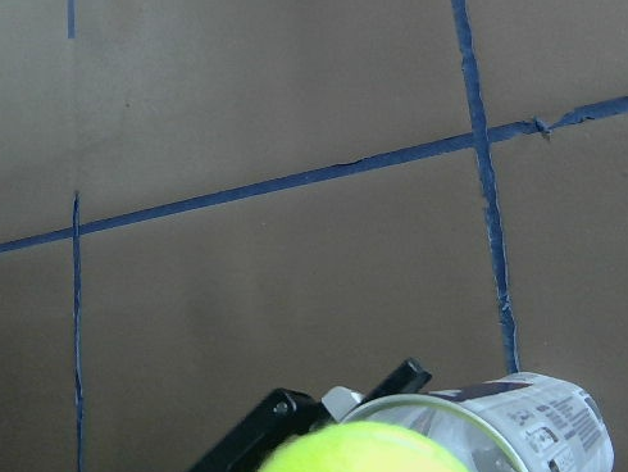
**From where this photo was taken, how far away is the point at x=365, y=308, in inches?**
16.8 inches

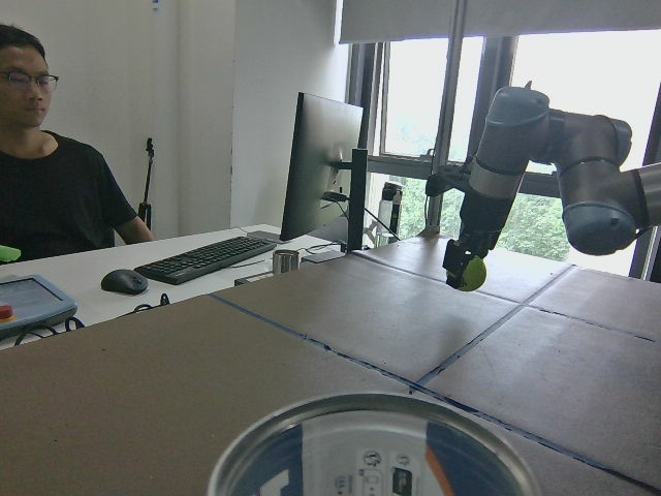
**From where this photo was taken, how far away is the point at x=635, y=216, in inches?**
23.8 inches

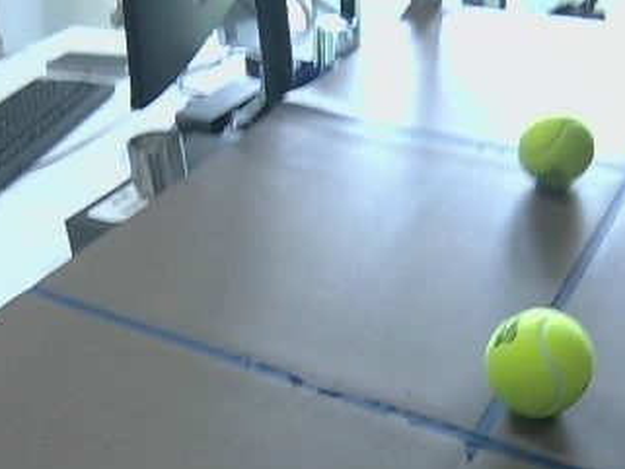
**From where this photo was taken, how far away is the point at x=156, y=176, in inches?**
37.4 inches

